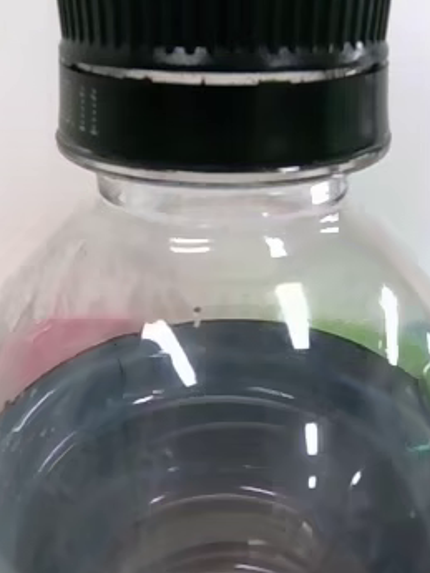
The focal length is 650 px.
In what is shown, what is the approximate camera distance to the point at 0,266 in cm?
42.2

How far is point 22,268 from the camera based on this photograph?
429 mm

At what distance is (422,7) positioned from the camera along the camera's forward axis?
0.522m

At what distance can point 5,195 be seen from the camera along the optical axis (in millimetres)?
413

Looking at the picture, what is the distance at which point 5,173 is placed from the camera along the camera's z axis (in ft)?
1.345

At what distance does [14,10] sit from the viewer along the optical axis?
390 mm

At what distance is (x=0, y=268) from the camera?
42.3cm
